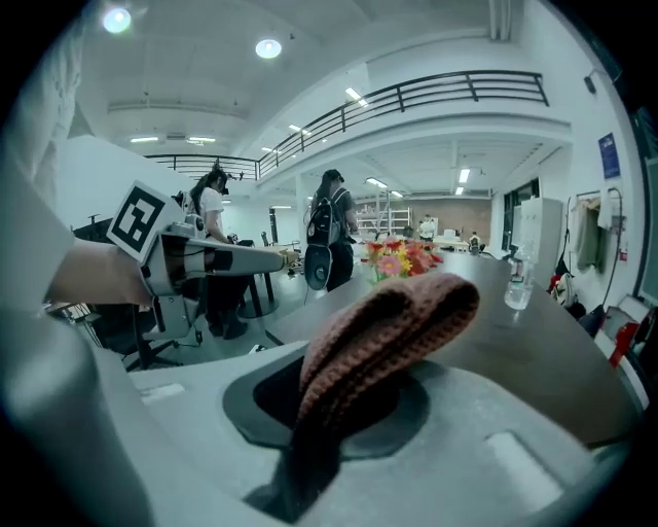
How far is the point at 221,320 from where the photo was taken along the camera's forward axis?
1384 millimetres

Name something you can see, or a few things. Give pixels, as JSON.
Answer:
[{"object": "flowers", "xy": [397, 258]}, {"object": "cloth", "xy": [386, 334]}]
